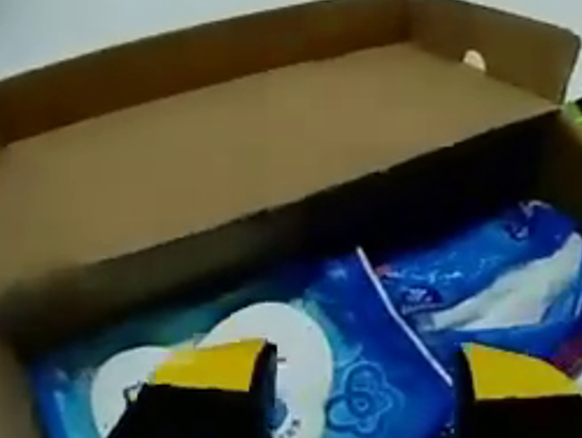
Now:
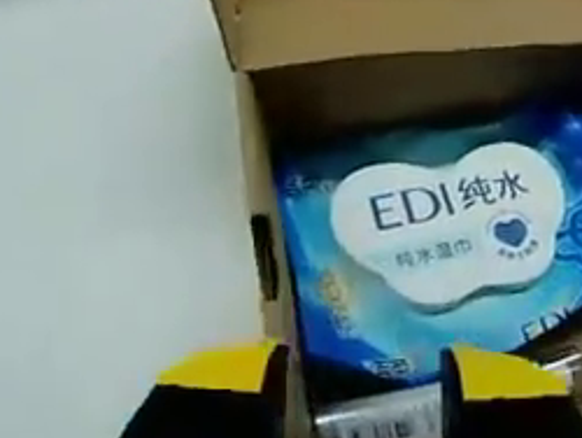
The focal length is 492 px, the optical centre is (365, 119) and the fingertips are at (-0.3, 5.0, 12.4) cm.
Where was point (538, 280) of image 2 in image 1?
out of view
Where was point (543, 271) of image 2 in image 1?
out of view
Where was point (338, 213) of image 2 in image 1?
[97, 406]
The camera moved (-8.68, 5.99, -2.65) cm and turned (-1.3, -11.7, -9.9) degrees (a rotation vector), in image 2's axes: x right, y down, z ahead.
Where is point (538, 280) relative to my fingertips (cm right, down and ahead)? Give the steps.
In image 1: out of view, so can't triangulate
Depth ≈ 19.7 cm
Right of the camera ≈ 7.6 cm
Down from the camera ≈ 7.0 cm
From the fingertips = (right, down, depth) − fingertips = (7.6, 7.0, 19.7) − (-0.3, 5.0, 12.4) = (7.9, 2.0, 7.3) cm
Is that point where the fingertips would close? no
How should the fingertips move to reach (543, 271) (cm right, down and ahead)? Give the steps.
In image 1: out of view, so can't triangulate
Depth ≈ 19.7 cm
Right of the camera ≈ 7.8 cm
Down from the camera ≈ 6.6 cm
From the fingertips = (right, down, depth) − fingertips = (7.8, 6.6, 19.7) − (-0.3, 5.0, 12.4) = (8.1, 1.6, 7.3) cm
Is that point where the fingertips would close? no
